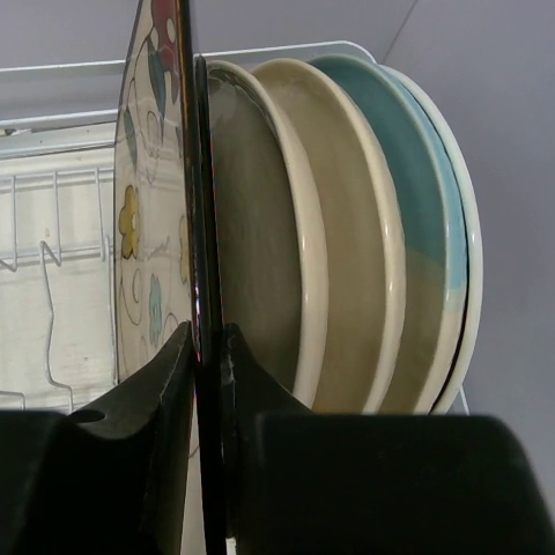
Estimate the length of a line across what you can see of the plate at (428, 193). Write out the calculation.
Physical size ≈ 13.1 cm
Edge pixels: (372, 63), (438, 393)
Apparent size = √((438 - 372)² + (393 - 63)²) = 337 px
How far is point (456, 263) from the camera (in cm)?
15.2
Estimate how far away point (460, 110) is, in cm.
30.1
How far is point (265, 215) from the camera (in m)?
0.17
